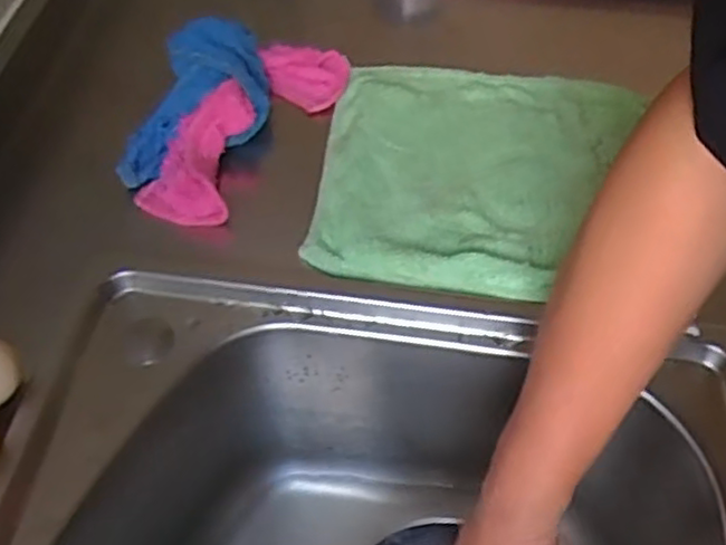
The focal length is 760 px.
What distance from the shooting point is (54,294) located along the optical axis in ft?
2.333

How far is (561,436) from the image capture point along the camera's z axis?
1.252 feet

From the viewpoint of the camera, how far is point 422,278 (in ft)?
1.555

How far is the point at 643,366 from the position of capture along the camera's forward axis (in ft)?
1.199

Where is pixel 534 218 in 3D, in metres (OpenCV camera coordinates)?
(0.113, -0.036, 0.506)

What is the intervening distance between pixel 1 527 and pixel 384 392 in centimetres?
23.8

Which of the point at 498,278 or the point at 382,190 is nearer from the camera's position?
the point at 498,278

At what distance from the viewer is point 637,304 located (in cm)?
35.0

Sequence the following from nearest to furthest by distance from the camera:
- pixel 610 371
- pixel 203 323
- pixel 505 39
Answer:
pixel 610 371, pixel 203 323, pixel 505 39

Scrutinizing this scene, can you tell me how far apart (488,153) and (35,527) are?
1.217 feet

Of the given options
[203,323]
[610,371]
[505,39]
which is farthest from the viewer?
[505,39]

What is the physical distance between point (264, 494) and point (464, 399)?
0.581ft

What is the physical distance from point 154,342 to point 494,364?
205 millimetres

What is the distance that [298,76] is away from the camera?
592 mm

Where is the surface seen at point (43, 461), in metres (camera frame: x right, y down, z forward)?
(-0.169, 0.100, 0.403)

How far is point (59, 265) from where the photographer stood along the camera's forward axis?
717mm

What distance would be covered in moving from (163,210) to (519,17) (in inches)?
18.01

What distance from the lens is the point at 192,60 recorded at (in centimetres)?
54.2

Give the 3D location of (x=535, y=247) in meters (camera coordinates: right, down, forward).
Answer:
(0.111, -0.016, 0.493)

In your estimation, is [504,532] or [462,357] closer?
[504,532]

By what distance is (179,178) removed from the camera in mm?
506

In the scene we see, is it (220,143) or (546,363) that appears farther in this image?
(220,143)

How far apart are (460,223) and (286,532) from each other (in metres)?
0.258
